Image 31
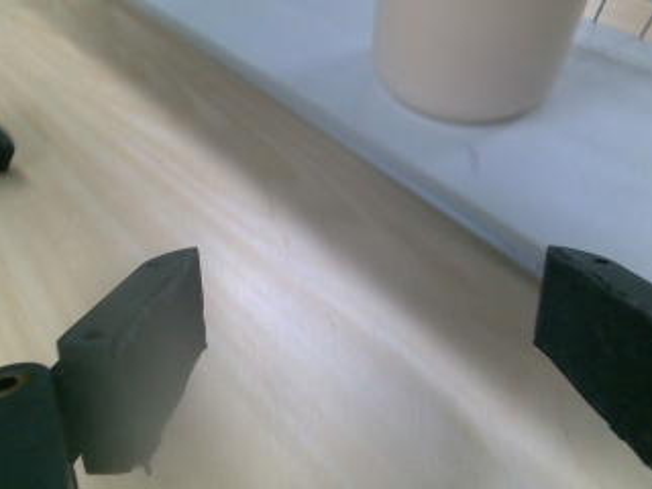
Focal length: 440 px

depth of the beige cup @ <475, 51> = 16.9 centimeters
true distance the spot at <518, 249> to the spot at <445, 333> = 4.2 centimeters
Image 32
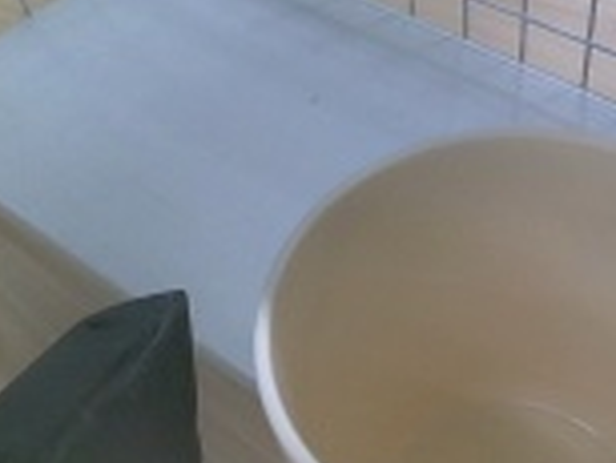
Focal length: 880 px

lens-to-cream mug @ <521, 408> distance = 21.3 centimeters
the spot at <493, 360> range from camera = 20.6 centimeters
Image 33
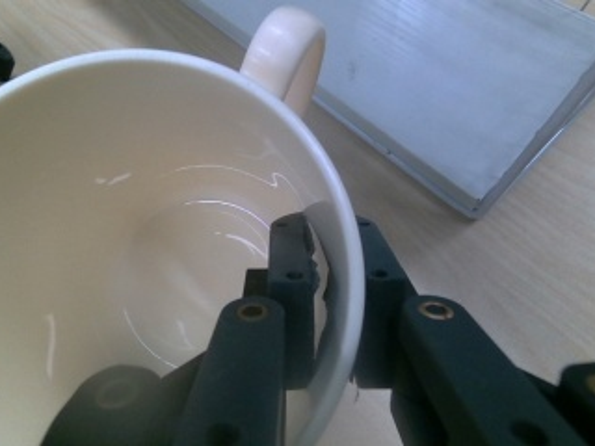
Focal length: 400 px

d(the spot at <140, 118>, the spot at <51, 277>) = 6.7 centimeters
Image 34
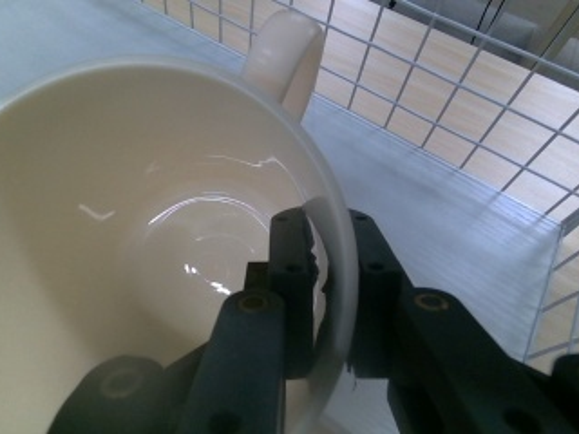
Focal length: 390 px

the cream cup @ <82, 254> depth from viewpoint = 15.0 centimeters
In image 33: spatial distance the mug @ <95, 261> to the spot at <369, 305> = 12.2 centimeters
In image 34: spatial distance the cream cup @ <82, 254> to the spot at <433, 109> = 23.2 centimeters
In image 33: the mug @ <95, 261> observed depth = 15.8 centimeters
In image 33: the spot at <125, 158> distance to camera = 13.6 centimeters
